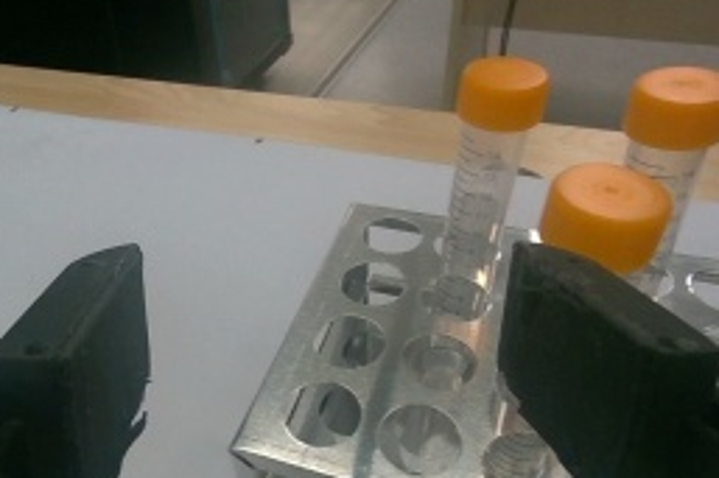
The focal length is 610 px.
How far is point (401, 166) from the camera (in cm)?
35.0
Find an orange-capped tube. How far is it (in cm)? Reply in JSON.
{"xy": [605, 211], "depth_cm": 10.5}
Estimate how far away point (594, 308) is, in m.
0.079
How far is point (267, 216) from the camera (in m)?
0.326
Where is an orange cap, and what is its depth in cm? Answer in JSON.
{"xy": [684, 99], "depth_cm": 12.9}
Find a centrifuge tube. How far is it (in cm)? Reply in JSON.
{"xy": [502, 82], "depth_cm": 14.5}
